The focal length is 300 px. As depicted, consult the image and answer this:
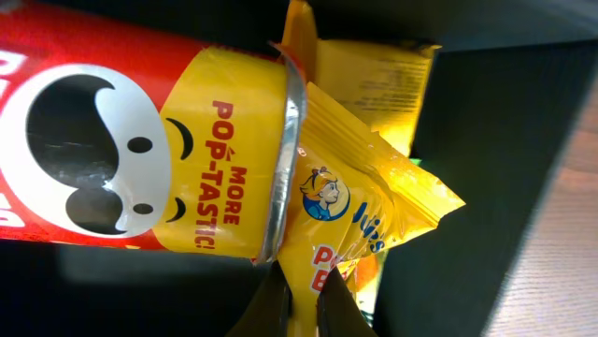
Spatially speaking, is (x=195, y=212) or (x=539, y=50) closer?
(x=195, y=212)

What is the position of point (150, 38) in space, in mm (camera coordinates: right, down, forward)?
(-36, -32, 73)

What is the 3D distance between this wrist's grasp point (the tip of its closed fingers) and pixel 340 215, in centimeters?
2.8

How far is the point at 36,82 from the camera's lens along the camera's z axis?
6.3 centimetres

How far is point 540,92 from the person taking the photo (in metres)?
0.103

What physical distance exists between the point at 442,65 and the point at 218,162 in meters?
0.125

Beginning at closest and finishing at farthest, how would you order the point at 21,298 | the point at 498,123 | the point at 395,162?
the point at 395,162, the point at 498,123, the point at 21,298

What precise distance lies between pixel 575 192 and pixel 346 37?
236 millimetres

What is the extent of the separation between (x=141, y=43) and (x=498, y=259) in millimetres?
134

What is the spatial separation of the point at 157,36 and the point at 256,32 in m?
0.064

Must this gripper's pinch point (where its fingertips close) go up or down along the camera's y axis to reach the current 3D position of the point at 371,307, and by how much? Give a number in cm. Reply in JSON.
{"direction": "down", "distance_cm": 3.3}

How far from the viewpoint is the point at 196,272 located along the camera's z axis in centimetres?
16.0

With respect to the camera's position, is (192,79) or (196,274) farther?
(196,274)

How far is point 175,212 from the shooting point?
7.5 cm

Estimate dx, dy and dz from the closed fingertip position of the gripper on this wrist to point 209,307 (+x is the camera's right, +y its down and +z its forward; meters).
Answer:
(-0.050, 0.043, 0.072)

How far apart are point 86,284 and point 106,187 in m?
0.109

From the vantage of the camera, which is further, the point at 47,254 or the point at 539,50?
the point at 47,254

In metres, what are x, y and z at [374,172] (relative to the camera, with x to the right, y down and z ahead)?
(0.022, 0.001, 0.089)

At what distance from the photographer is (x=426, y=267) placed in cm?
14.6

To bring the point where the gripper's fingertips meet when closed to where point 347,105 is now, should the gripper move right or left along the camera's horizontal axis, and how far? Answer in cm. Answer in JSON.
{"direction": "right", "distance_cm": 2.0}

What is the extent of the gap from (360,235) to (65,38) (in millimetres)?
85

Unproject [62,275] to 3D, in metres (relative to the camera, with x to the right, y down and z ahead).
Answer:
(-0.112, 0.050, 0.141)

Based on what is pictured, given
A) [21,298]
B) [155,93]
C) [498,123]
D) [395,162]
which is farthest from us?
[21,298]

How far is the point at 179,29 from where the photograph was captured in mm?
123

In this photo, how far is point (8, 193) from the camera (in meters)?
0.065

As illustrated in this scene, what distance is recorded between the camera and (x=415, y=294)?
152 millimetres

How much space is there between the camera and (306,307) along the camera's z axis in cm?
7.6
